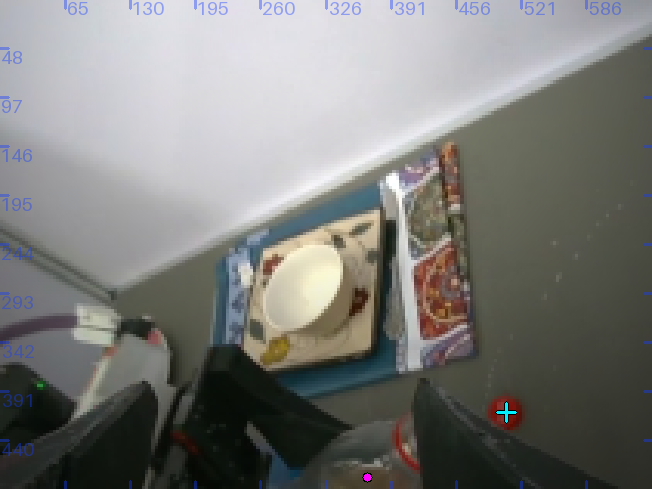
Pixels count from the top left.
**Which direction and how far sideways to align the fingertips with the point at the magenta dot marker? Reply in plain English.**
The off-center distance of the point at the magenta dot marker from the gripper centerline is 3.7 cm right.

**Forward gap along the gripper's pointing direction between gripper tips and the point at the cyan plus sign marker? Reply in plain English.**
For the fingertips to be even with the point at the cyan plus sign marker, the arm must advance 19.6 cm.

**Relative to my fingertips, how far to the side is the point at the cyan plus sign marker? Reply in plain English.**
The left/right displacement of the point at the cyan plus sign marker relative to the tool tip is 19.4 cm right.

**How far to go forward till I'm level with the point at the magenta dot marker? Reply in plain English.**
Moving straight along its axis, the tool tip reaches the level of the point at the magenta dot marker after 4.1 cm.

